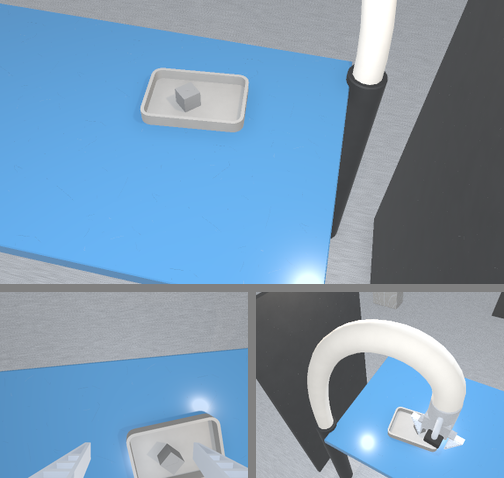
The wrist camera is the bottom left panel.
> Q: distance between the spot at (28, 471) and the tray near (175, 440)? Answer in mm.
Approximately 358 mm
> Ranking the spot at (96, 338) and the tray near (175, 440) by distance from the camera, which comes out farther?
The spot at (96, 338)
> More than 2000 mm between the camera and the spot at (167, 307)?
No
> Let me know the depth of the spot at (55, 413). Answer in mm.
Approximately 379 mm
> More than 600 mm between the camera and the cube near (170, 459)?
No
